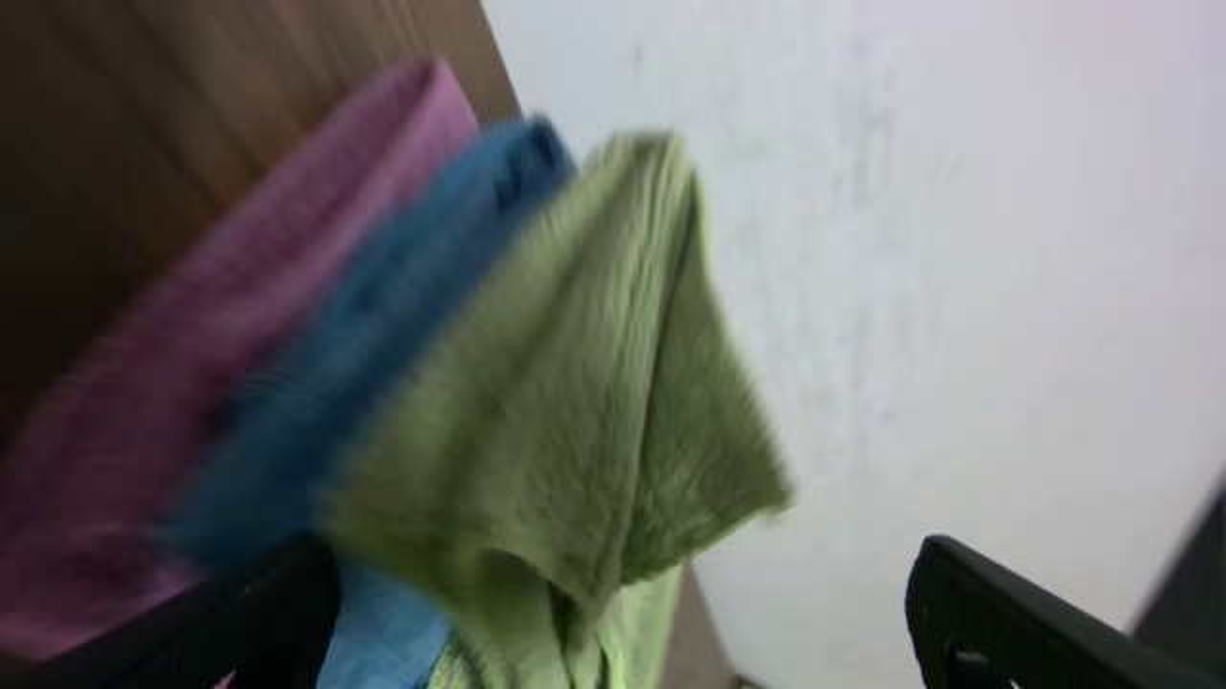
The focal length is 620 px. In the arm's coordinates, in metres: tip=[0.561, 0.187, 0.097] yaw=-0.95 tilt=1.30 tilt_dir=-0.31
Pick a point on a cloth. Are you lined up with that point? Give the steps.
Cloth: pixel (129, 412)
Going straight down, the gripper lands at: (217, 533)
Gap right in the image ≈ -0.009 m
Gap up in the image ≈ 0.024 m
Image right, in the arm's axes = (cos(yaw), sin(yaw)) = (cos(-0.95), sin(-0.95)) = (0.582, -0.813)
Image up, in the arm's axes = (-sin(yaw), cos(yaw)) = (0.813, 0.582)
Move = gap right × image right + gap up × image up = -0.009 × (0.582, -0.813) + 0.024 × (0.813, 0.582) = (0.014, 0.021) m
Target = tip + move = (0.561, 0.187) + (0.014, 0.021) = (0.575, 0.208) m
Distance to move = √(0.014² + 0.021²) = 0.025 m
Lined up (within 0.02 m)? 0.025 ≥ 0.02, so no
